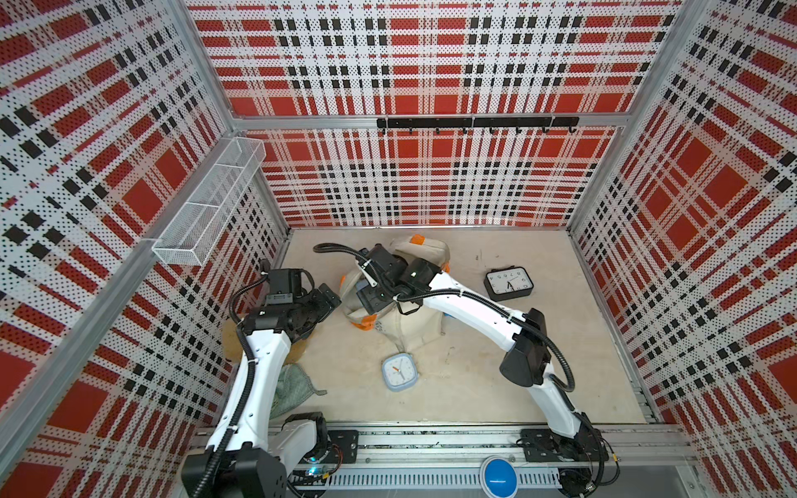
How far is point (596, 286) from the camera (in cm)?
110.9
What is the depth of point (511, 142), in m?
0.992
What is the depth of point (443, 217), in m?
1.269
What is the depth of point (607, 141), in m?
0.980
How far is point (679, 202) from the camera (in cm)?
76.9
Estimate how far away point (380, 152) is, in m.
1.019
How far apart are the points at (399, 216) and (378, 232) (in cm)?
11.2
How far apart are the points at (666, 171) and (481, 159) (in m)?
0.513
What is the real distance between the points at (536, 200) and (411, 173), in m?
0.508
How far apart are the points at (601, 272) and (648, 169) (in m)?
0.379
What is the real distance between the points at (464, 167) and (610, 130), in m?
0.462
